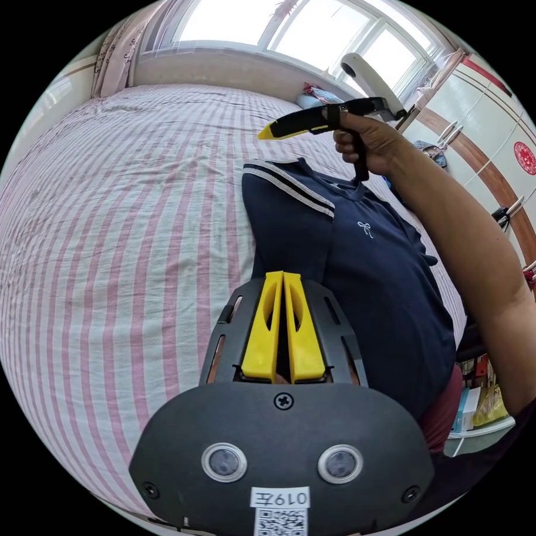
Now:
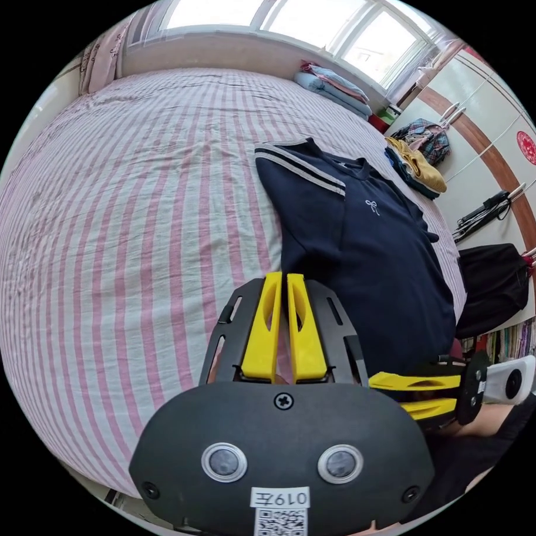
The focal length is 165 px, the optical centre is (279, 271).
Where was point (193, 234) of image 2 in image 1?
[162, 252]
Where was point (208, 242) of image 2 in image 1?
[176, 262]
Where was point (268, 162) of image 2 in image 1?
[255, 179]
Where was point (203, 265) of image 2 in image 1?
[168, 286]
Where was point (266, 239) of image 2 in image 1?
[239, 261]
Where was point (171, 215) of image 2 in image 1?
[145, 230]
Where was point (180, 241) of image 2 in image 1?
[148, 258]
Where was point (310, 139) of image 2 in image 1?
[302, 159]
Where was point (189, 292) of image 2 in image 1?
[150, 313]
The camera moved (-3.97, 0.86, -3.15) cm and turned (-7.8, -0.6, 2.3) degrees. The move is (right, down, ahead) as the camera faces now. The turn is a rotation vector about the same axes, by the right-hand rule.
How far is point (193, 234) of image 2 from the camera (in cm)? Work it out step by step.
Same point in image 1: (162, 252)
Lens distortion: too large to triangulate
Estimated depth ≈ 24.6 cm
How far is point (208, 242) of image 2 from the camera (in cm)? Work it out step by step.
Same point in image 1: (176, 262)
Lens distortion: too large to triangulate
Estimated depth ≈ 25.2 cm
